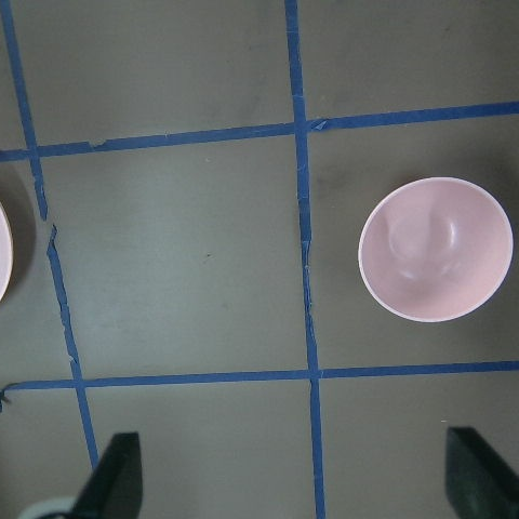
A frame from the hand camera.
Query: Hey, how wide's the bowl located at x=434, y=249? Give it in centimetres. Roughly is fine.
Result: The physical width of the bowl located at x=434, y=249 comes out to 12 centimetres.
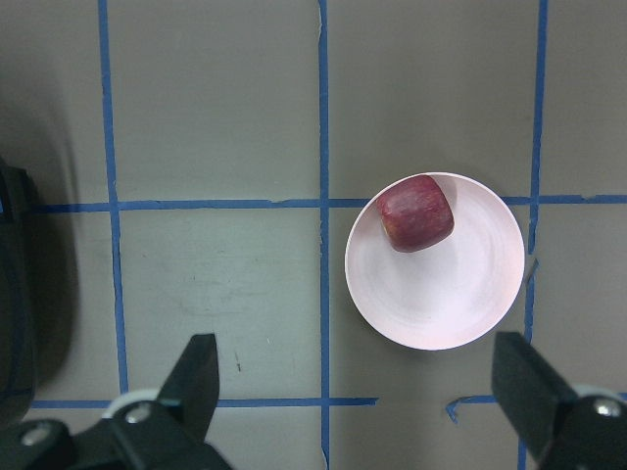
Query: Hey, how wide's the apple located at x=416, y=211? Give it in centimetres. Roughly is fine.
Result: The physical width of the apple located at x=416, y=211 comes out to 7 centimetres.
